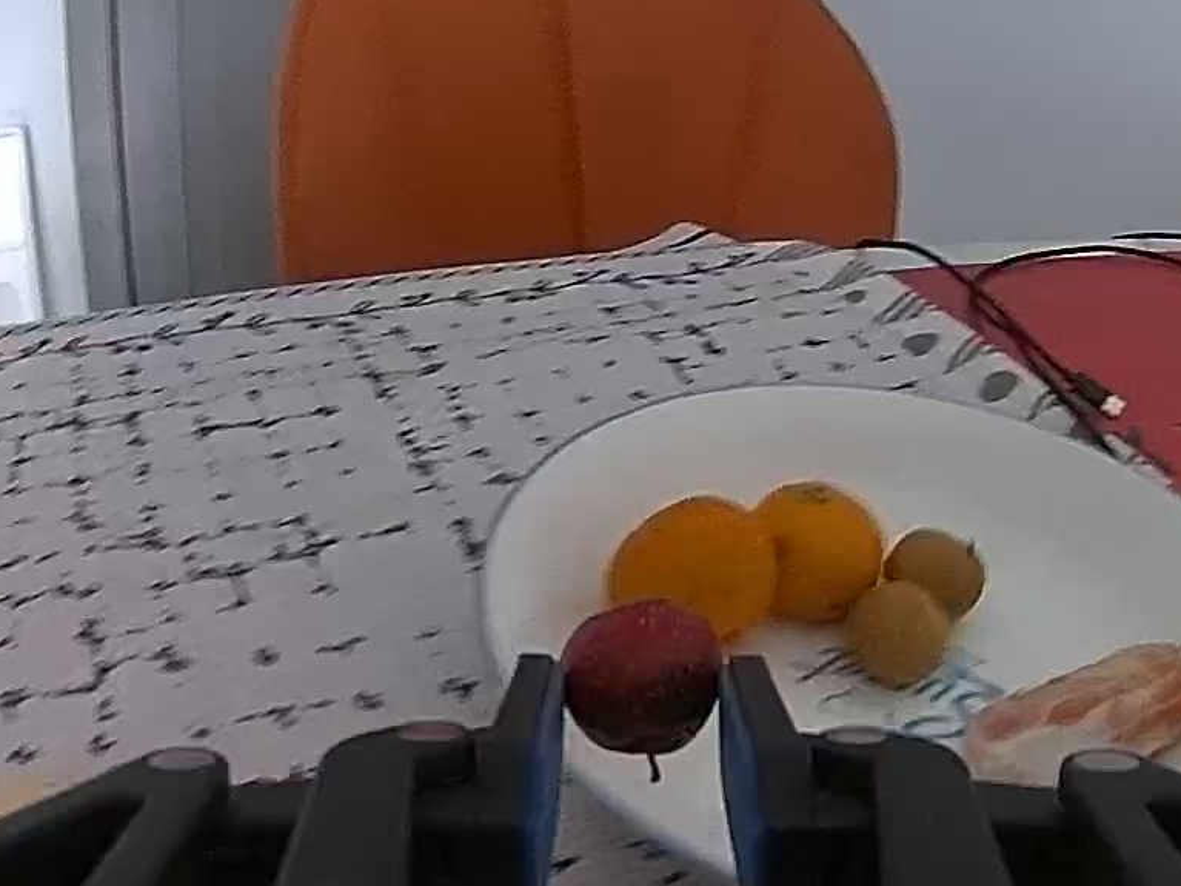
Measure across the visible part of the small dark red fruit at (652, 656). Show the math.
Actual size ≈ 2.1 cm
Opposite edges: (598, 743), (682, 608)
Size in pixels = √((682 - 598)² + (743 - 608)²) = 159 px
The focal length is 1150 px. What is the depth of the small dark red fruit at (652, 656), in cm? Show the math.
Distance = focal length · actual size / size in pixels = 1150 · 2.1 / 159 = 15.2 cm
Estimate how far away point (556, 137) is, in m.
0.776
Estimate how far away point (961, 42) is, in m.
1.133
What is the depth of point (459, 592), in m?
0.302
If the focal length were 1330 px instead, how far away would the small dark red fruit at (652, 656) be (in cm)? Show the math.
Distance = focal length · actual size / size in pixels = 1330 · 2.1 / 159 = 17.6 cm
